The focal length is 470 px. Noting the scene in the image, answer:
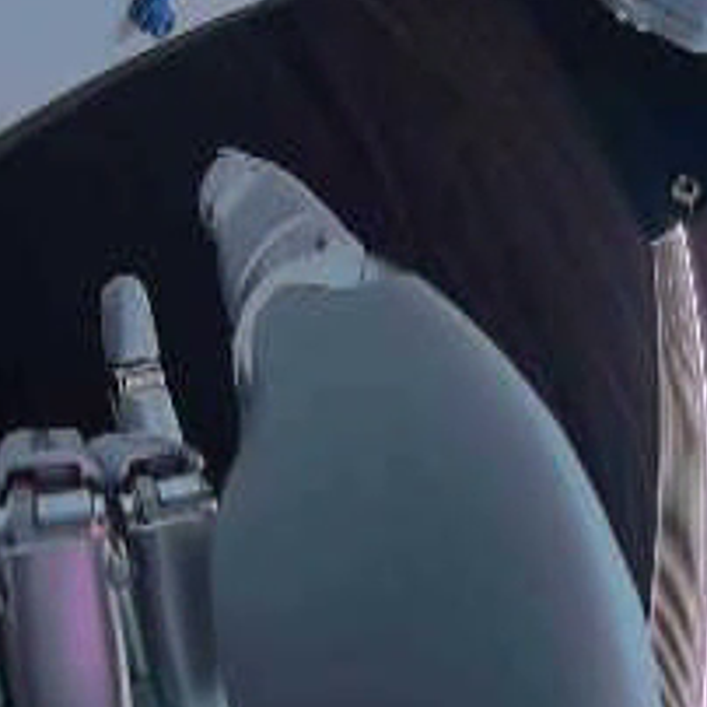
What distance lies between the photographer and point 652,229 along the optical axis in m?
2.61

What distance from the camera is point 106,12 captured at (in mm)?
195

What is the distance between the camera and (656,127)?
7.810 ft

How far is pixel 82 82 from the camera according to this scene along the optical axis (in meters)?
0.22

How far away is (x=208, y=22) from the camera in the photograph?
0.30 metres
